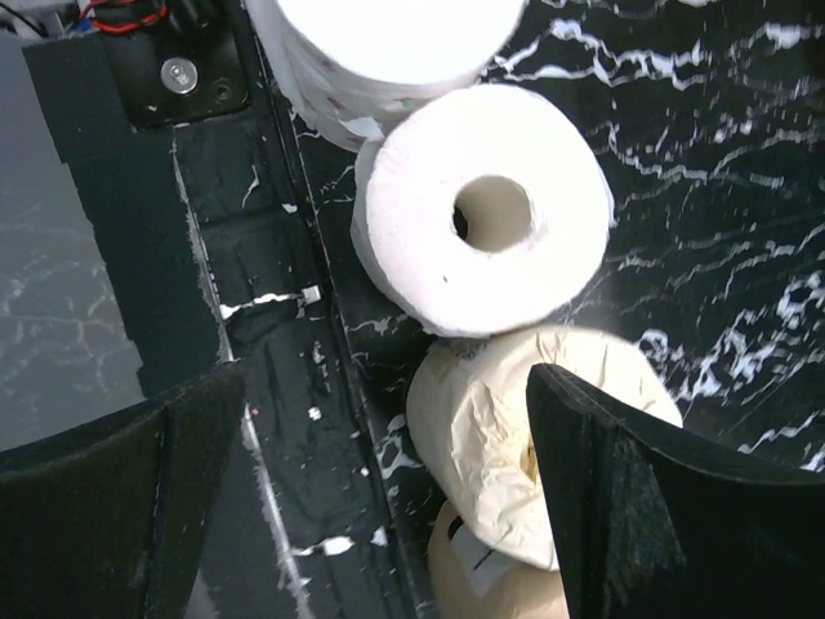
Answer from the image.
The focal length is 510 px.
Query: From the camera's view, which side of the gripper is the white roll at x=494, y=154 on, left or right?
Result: right
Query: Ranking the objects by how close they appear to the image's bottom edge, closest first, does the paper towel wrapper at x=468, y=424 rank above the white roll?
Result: yes
